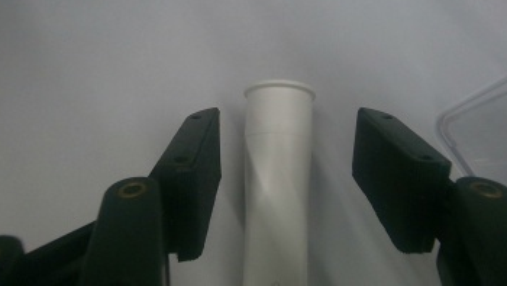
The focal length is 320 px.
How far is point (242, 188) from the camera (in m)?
0.120
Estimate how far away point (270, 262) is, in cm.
9.3
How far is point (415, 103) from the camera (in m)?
0.134
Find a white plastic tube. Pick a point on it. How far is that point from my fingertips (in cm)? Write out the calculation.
Where the fingertips would meet: pixel (278, 130), depth ~ 11.2 cm
White plastic tube: pixel (280, 99), depth ~ 10.6 cm
Forward = object depth - fingertip depth = 10.6 - 11.2 = -0.6 cm
Right of the fingertips ~ 0.0 cm
Down from the fingertips ~ -1.1 cm
Total distance = sqrt(forward**2 + right**2 + down**2) = sqrt((-0.6)**2 + 0.0**2 + (-1.1)**2) = 1.3 cm
